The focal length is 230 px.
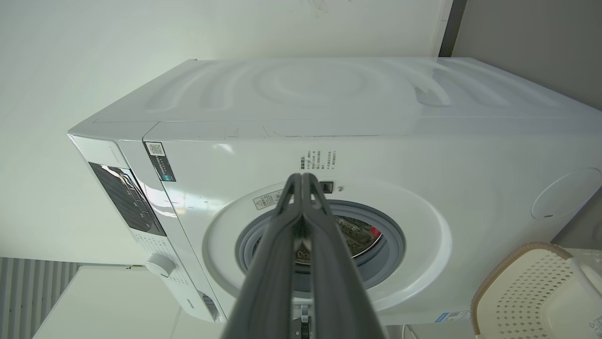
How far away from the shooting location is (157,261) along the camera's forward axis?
17.97 inches

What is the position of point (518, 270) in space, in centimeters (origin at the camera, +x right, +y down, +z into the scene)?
(40.5, 19.2, 40.2)

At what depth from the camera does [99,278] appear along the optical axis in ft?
4.26

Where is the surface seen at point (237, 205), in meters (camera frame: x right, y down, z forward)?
(-0.100, 0.063, 0.375)

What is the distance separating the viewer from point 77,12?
69.8cm

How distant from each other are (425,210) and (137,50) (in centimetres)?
97.8

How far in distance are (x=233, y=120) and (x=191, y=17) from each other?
0.62m

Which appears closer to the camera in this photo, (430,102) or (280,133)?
(280,133)

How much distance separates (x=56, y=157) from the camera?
99.6 cm

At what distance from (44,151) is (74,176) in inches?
6.11

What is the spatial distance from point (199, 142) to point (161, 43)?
0.69 m

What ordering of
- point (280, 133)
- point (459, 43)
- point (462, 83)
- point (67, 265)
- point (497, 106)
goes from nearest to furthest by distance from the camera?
point (280, 133)
point (497, 106)
point (462, 83)
point (459, 43)
point (67, 265)

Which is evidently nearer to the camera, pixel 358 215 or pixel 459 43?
pixel 358 215

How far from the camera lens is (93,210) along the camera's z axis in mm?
1162

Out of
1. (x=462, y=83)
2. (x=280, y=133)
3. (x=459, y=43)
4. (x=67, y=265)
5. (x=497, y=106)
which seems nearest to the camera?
(x=280, y=133)

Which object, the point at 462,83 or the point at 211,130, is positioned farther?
the point at 462,83

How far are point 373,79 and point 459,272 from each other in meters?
0.45

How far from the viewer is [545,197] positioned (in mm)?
349

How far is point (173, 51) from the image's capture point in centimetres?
77.7

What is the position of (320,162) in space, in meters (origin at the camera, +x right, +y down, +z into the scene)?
(0.028, -0.005, 0.307)

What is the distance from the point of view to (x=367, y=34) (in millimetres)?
745

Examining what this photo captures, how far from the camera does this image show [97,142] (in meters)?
0.30

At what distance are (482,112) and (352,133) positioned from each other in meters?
0.22
